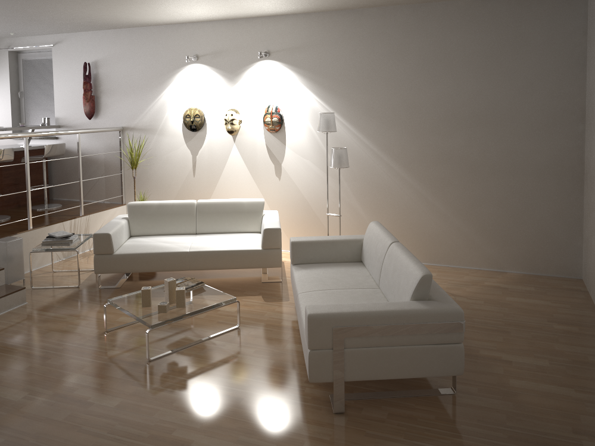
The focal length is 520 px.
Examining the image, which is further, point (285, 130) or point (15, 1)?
point (285, 130)

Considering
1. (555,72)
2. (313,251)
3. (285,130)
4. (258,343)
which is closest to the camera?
(258,343)

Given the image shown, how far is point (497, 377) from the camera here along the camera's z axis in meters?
3.50

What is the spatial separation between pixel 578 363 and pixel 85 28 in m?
6.49

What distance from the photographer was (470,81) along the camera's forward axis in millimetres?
5222

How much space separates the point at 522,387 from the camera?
11.1 ft

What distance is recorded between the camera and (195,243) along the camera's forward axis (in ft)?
17.2

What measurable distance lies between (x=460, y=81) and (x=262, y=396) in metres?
3.67

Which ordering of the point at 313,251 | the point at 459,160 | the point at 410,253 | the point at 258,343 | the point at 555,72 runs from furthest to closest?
1. the point at 459,160
2. the point at 555,72
3. the point at 313,251
4. the point at 258,343
5. the point at 410,253

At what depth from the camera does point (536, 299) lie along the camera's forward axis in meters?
4.78

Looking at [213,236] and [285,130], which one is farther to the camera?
[285,130]

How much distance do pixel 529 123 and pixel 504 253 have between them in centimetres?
136

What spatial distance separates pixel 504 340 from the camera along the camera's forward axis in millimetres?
4006

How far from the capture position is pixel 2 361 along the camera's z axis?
3.81 meters

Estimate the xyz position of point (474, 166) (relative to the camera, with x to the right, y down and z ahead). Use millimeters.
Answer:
(1838, -586, 5400)

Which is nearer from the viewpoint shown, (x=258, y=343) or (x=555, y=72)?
(x=258, y=343)

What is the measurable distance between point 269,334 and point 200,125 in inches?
126

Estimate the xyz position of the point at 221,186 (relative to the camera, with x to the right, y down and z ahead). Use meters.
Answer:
(-0.95, -0.45, 6.53)

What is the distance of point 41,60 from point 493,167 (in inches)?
250

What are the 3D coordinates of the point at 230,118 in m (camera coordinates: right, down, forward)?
(-0.80, -1.24, 6.15)

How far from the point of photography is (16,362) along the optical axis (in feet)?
12.4

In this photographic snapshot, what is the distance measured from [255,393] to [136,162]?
3.80 m

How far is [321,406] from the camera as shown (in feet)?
10.6
